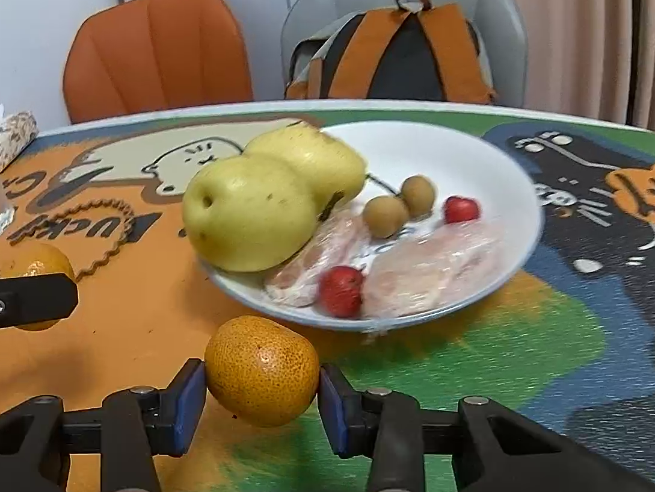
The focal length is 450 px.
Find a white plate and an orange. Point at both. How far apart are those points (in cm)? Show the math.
White plate: pixel (460, 162), depth: about 28.7 cm
Orange: pixel (259, 366), depth: about 13.0 cm
Gap in the image plane: about 17.0 cm
Depth gap = 28.7 - 13.0 = 15.7 cm
Straight-line distance = sqrt(gap in the image plane^2 + depth gap^2) = sqrt(17.0^2 + 15.7^2) = 23.1 cm
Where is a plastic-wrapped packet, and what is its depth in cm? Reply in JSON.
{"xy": [439, 268], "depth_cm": 19.8}
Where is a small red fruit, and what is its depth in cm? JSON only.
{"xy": [340, 285], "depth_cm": 22.1}
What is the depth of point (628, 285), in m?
0.20
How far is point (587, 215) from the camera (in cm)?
25.9
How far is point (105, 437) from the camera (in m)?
0.07
